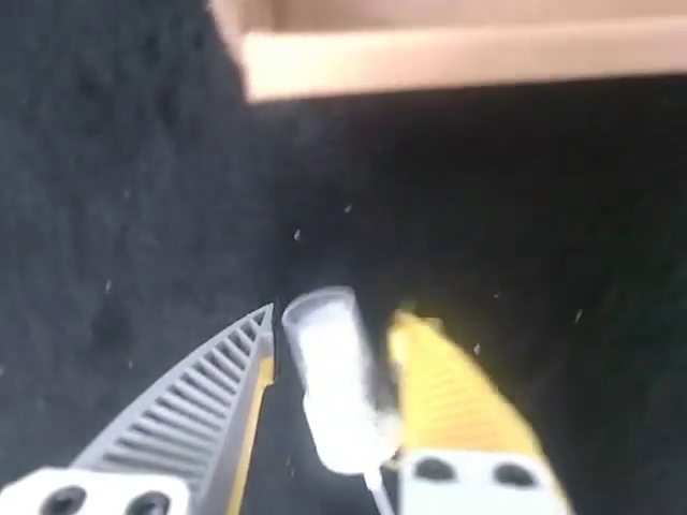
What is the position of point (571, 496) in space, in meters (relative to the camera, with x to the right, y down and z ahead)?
(0.077, 0.078, 0.156)

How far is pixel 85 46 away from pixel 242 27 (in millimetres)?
61

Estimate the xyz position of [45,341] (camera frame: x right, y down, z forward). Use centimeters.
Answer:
(-7.7, 2.5, 13.3)

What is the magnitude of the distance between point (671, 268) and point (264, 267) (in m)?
0.11

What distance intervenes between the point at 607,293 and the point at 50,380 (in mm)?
156

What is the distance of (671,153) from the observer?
0.12 m

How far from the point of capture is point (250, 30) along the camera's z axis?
7.3 centimetres

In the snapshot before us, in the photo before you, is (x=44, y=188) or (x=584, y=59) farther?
(x=44, y=188)

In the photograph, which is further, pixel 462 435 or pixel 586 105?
pixel 586 105

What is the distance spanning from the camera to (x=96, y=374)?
0.449 feet

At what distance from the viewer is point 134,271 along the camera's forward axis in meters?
0.13

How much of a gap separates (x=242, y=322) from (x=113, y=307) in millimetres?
39

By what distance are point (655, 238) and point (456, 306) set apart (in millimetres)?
55

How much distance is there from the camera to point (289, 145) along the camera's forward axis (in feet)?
0.40

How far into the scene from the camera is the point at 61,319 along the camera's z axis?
0.13 meters

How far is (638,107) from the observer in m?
0.12

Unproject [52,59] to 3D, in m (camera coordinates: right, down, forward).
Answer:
(-0.064, -0.044, 0.113)

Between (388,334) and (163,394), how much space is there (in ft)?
0.20

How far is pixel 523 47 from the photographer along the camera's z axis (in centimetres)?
7.4

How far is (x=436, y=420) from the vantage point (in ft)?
0.30

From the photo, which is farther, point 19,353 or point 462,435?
point 19,353
